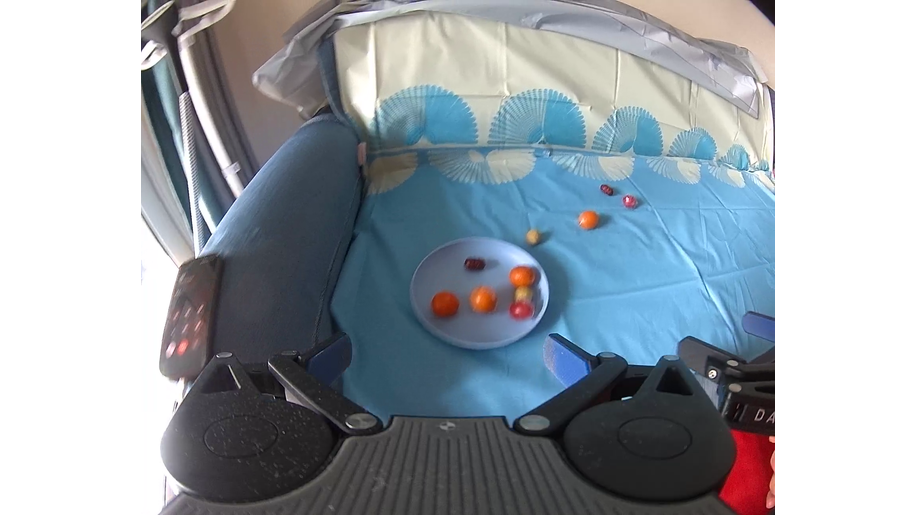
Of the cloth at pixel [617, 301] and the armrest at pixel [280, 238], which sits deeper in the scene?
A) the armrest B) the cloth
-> B)
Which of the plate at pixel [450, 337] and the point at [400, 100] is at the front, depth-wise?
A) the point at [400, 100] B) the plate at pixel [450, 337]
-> B)
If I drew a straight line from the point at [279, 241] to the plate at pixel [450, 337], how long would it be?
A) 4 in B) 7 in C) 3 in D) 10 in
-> D)
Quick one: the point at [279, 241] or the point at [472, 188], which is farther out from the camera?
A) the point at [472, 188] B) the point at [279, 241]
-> A)
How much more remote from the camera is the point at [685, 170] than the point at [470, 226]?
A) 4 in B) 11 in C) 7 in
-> A)
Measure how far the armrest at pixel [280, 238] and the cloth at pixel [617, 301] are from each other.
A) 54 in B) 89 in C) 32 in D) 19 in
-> D)
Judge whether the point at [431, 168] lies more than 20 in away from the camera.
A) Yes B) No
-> A)
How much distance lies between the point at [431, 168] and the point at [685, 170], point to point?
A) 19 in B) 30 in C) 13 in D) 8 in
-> B)
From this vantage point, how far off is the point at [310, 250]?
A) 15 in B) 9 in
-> A)
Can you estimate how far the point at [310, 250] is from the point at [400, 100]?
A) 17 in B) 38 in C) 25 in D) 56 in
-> A)
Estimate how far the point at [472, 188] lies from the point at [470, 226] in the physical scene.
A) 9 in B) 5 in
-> B)
